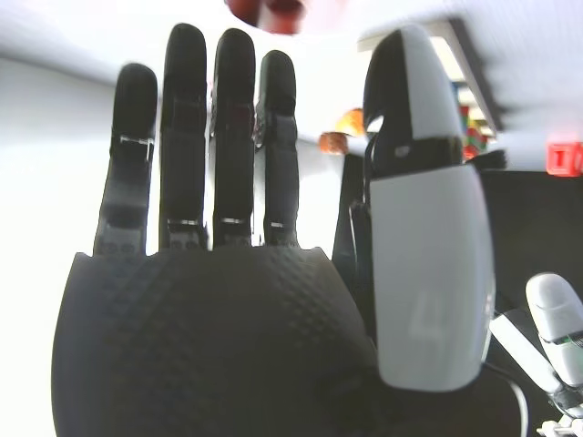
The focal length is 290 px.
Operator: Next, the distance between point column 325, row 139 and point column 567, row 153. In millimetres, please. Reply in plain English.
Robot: distance from point column 325, row 139 to point column 567, row 153 is roughly 319 millimetres
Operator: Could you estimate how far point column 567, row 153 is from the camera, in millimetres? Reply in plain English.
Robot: The range from the camera to point column 567, row 153 is 361 millimetres.
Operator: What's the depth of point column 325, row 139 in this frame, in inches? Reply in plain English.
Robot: The range from the camera to point column 325, row 139 is 16.6 inches.
